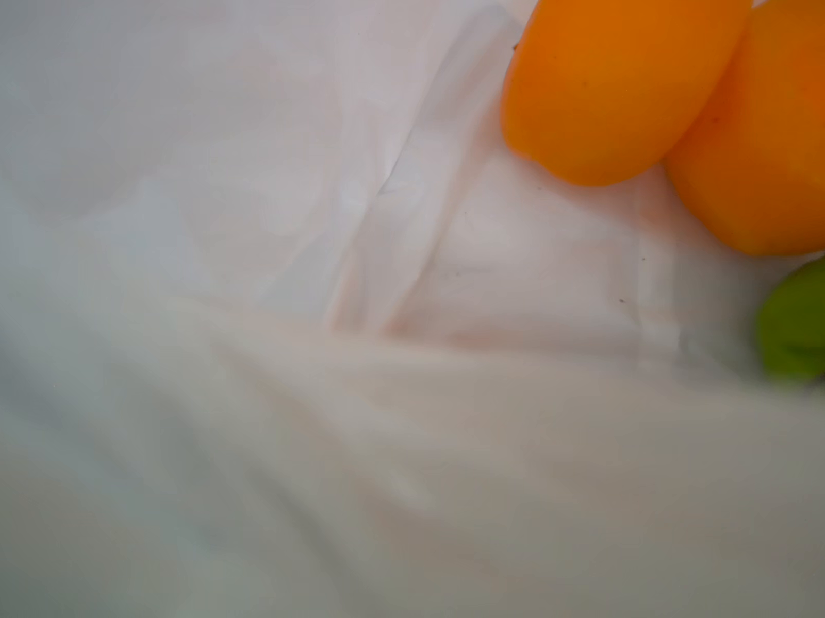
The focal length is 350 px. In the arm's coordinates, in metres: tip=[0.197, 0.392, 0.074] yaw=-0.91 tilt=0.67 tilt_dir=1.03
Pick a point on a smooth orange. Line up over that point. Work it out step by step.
Smooth orange: at (793, 166)
Spot straight below the gripper: (443, 438)
Error right in the picture ≈ 0.104 m
Error up in the picture ≈ 0.080 m
Picture right, in the arm's axes = (cos(yaw), sin(yaw)) = (cos(-0.91), sin(-0.91)) = (0.614, -0.790)
Picture up, in the arm's axes = (-sin(yaw), cos(yaw)) = (0.790, 0.614)
Move = error right · picture right + error up · picture up = 0.104 · (0.614, -0.790) + 0.080 · (0.790, 0.614) = (0.127, -0.033) m
New position = tip + move = (0.197, 0.392) + (0.127, -0.033) = (0.324, 0.359) m
Distance to move = √(0.127² + (-0.033)²) = 0.131 m
Lined up before moving (within 0.02 m)? 0.131 ≥ 0.02, so no
